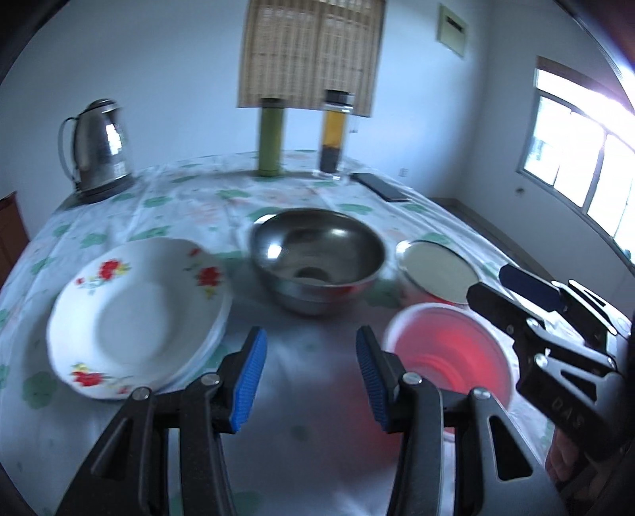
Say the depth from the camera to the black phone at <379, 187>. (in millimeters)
approx. 519 millimeters
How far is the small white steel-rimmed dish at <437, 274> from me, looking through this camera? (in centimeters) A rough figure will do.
approx. 25 centimeters
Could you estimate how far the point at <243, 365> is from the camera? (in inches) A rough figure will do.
approx. 3 inches
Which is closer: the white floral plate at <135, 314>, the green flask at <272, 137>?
the white floral plate
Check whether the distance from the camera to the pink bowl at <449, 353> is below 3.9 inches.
no
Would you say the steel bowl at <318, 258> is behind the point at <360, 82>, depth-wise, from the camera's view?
no
